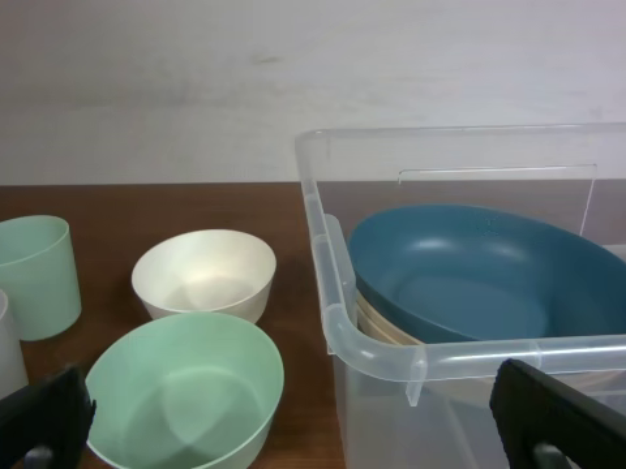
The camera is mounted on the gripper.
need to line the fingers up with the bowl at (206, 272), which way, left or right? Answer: Looks like left.
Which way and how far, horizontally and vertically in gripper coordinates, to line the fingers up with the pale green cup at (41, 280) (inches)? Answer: Move the gripper 7.6 inches left and 3.9 inches down.
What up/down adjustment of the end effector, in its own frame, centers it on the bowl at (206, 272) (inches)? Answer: For the arm to point straight at the bowl at (206, 272), its up/down shift in the end effector's frame is 5.4 inches down.
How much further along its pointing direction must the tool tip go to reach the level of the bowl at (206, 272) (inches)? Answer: 10.8 inches forward.
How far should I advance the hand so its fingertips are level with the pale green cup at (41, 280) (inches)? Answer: Roughly 7.8 inches.
